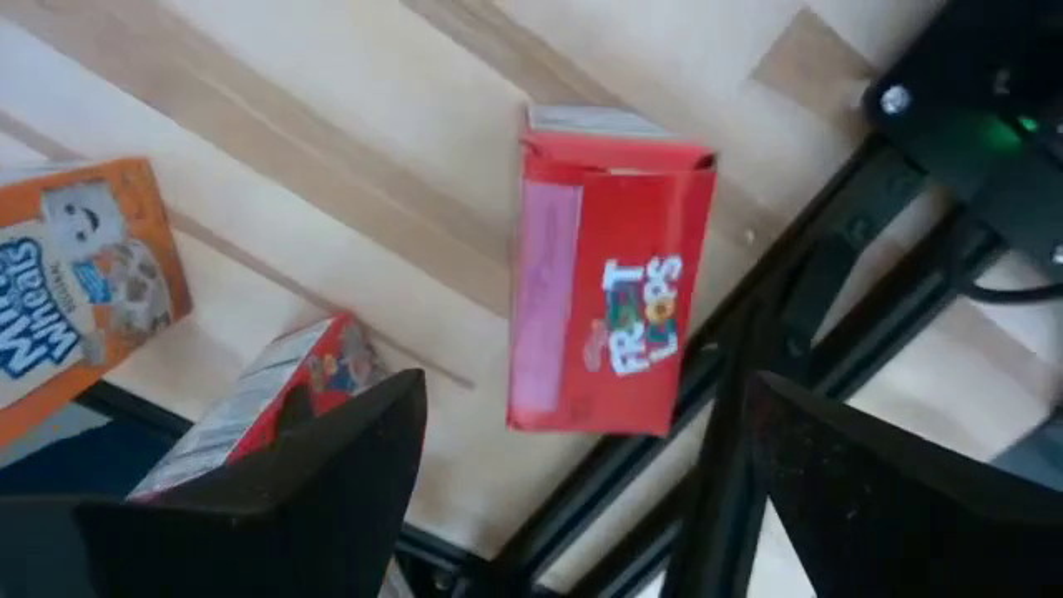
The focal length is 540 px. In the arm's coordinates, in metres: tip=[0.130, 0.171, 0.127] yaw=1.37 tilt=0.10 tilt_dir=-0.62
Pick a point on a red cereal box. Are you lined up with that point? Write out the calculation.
Red cereal box: pixel (613, 273)
Where the gripper would land: (583, 347)
Error right in the picture ≈ 0.005 m
Error up in the picture ≈ 0.018 m
Picture right, in the arm's axes = (cos(yaw), sin(yaw)) = (cos(1.37), sin(1.37)) = (0.199, 0.980)
Picture up, in the arm's axes = (-sin(yaw), cos(yaw)) = (-0.980, 0.199)
Move = error right × picture right + error up × picture up = 0.005 × (0.199, 0.980) + 0.018 × (-0.980, 0.199) = (-0.017, 0.008) m
New position = tip + move = (0.130, 0.171) + (-0.017, 0.008) = (0.113, 0.179) m
Distance to move = √((-0.017)² + 0.008²) = 0.019 m
Lined up (within 0.02 m)? 0.019 < 0.02, so yes
